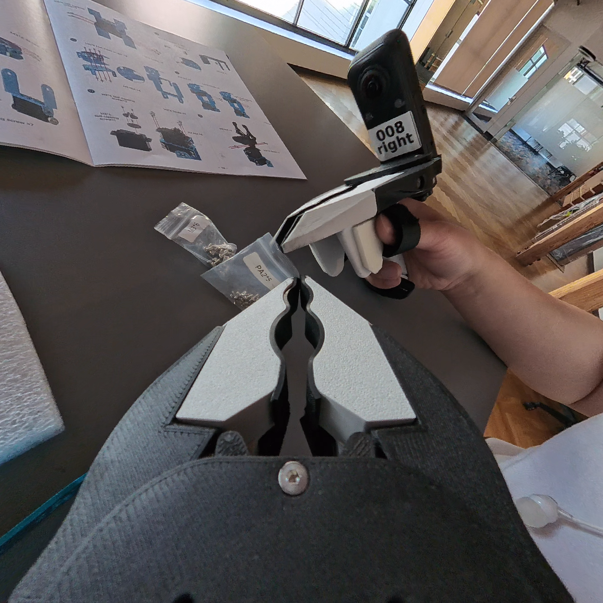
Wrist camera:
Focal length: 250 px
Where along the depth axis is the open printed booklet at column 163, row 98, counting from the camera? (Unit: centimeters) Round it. 27
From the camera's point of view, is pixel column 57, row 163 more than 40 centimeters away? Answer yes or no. No
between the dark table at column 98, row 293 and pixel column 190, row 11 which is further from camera pixel column 190, row 11
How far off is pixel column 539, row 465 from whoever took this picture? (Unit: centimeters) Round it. 18
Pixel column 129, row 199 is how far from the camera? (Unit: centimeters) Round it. 19
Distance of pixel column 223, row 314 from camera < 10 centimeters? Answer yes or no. No
